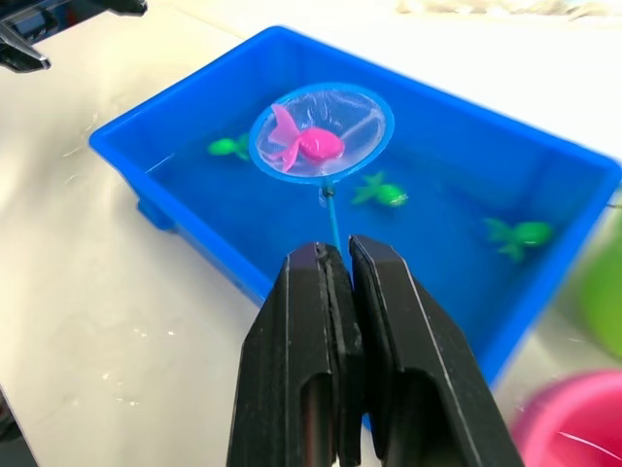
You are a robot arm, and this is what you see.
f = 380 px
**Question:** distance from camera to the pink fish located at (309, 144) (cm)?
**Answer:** 19.7cm

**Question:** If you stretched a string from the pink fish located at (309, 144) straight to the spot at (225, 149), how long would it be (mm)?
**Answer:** 158mm

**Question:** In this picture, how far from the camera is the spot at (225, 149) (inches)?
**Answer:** 13.1in

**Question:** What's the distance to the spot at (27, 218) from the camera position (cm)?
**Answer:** 33.7cm

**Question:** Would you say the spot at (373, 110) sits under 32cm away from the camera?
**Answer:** Yes

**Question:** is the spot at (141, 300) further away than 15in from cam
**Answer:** No

